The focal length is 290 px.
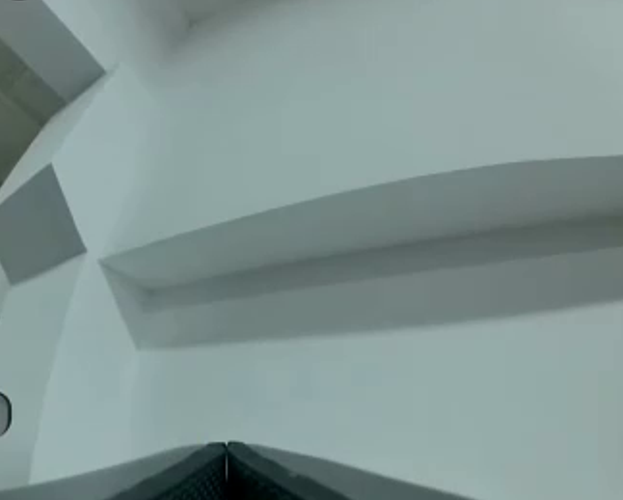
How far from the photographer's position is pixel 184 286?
58.4 cm

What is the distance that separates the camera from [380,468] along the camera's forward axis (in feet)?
1.103

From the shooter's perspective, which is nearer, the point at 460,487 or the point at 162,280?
the point at 460,487

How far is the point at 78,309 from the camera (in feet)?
1.319

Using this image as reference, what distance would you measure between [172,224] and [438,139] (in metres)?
0.431

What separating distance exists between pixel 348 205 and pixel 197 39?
4.166 ft

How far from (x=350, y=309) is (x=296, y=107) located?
15.18 inches

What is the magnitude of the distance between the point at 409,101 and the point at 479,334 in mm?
373

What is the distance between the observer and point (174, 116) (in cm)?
71.7

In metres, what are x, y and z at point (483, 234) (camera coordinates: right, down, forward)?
(0.292, -0.033, 0.497)

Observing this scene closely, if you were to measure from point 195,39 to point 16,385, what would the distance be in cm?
149.6

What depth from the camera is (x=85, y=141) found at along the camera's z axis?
51.1 centimetres

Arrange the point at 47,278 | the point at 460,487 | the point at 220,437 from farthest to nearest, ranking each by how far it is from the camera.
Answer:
1. the point at 47,278
2. the point at 220,437
3. the point at 460,487

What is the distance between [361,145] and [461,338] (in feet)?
1.030

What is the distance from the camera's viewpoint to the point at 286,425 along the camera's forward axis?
1.280 feet

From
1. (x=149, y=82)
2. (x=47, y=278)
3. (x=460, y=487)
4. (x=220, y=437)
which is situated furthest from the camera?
(x=149, y=82)

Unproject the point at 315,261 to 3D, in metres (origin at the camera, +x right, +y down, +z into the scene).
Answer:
(0.008, 0.021, 0.541)

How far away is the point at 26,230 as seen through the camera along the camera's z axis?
463 mm

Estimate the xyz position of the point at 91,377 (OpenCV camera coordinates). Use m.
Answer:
(-0.388, 0.223, 0.388)

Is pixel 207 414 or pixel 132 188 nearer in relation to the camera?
pixel 207 414

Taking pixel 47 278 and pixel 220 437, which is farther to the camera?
pixel 47 278

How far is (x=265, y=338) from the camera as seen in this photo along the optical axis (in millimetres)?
479

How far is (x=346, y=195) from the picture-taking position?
16.33 inches
